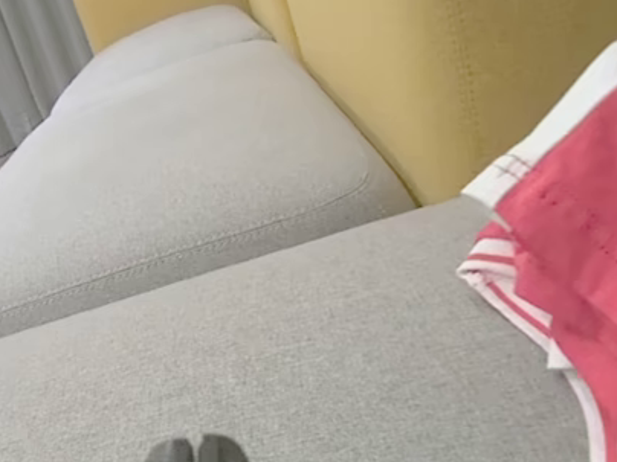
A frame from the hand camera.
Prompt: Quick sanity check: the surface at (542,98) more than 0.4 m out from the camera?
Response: yes

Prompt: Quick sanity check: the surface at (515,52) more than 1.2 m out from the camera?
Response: no

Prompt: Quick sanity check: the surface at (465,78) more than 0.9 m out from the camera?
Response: no

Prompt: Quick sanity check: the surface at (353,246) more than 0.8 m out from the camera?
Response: no

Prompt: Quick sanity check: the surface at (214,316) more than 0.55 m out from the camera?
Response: no

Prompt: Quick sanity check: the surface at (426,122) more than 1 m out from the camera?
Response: no

